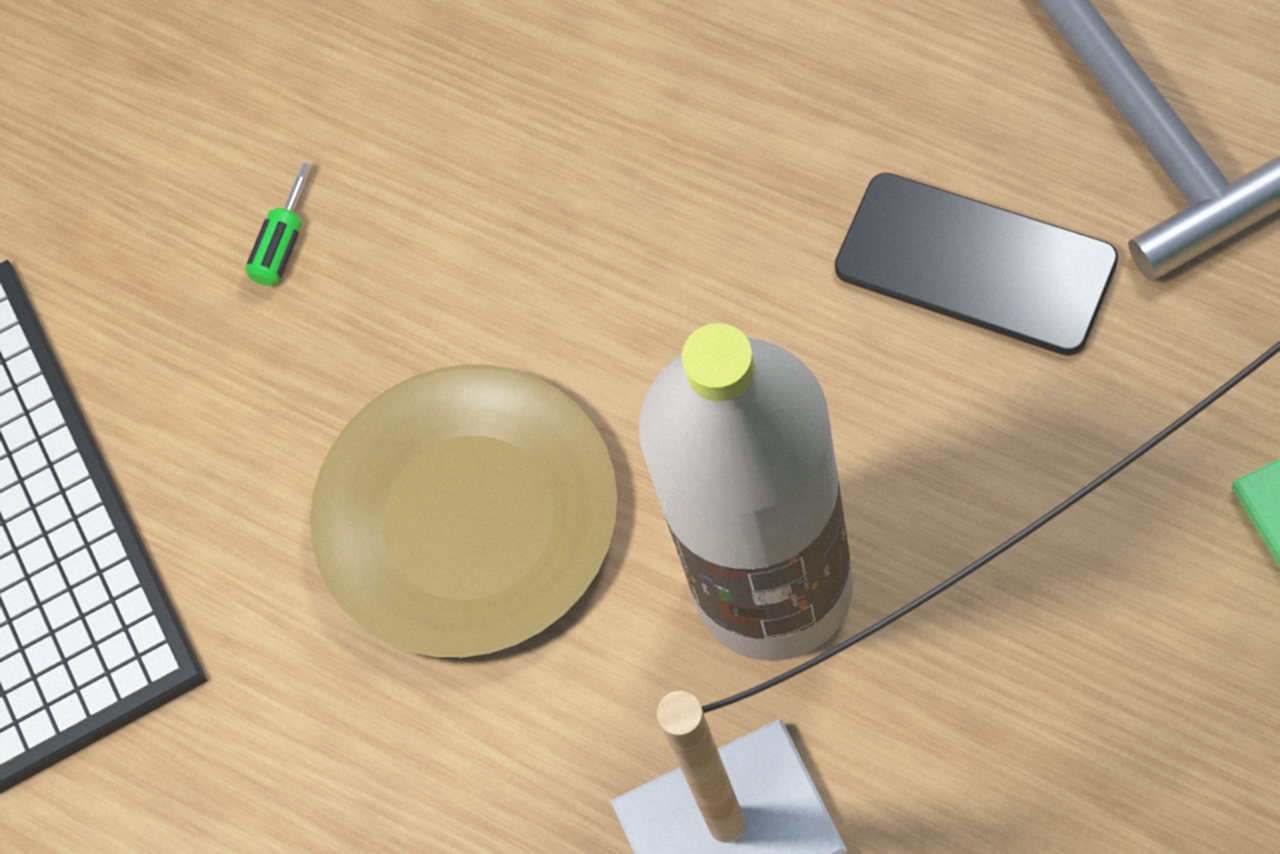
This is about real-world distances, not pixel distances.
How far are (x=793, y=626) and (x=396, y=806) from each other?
0.24 meters

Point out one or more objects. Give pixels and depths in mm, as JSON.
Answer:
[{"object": "screwdriver", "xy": [277, 237], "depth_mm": 1411}, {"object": "phone", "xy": [977, 263], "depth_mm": 1361}]

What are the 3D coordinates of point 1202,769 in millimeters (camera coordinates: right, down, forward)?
(293, 178, 1245)

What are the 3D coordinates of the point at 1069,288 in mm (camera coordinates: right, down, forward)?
(242, -78, 1348)

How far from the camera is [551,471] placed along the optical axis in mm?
1349

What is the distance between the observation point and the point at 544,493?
53.03 inches

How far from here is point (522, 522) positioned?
4.403ft

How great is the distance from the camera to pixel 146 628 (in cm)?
133.3

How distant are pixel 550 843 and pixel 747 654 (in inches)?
5.76

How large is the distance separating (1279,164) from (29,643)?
2.464 ft

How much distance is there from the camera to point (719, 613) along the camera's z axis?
124.1 cm

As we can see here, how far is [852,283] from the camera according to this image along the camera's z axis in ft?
4.50

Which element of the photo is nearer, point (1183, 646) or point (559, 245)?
point (1183, 646)

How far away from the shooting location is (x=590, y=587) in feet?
4.35

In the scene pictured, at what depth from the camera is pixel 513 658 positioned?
131.7cm

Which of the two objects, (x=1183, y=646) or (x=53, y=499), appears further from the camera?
(x=53, y=499)

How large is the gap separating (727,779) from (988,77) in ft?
1.59
